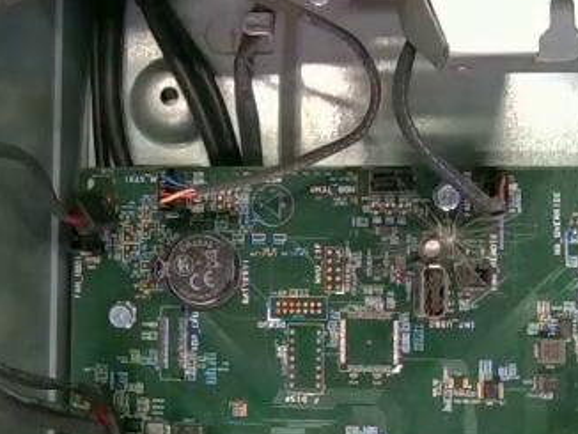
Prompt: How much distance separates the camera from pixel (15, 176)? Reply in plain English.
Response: Around 7.1 inches.

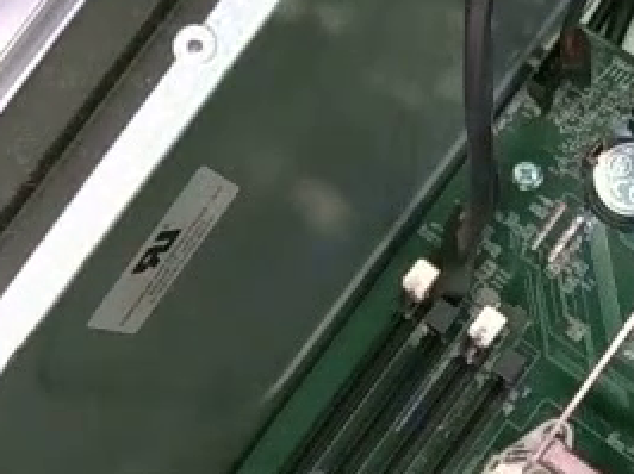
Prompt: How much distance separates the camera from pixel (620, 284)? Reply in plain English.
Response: Around 9.5 inches.

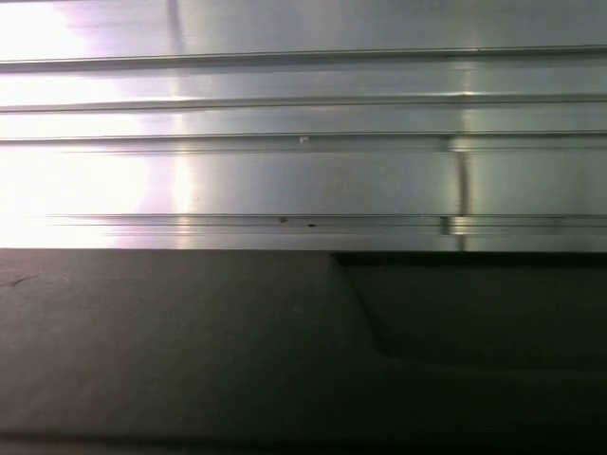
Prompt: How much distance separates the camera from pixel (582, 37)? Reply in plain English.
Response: Around 7.0 inches.

